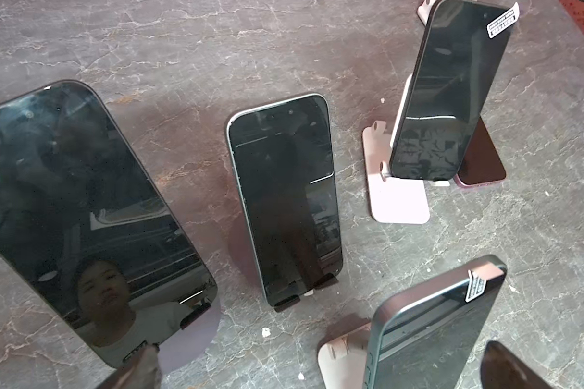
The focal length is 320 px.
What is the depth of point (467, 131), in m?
0.297
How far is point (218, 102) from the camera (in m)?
0.361
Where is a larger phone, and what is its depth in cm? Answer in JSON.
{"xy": [277, 134], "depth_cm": 20.6}
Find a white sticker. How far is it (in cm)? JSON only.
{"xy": [511, 14], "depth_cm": 25.1}
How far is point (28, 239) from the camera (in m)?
0.155
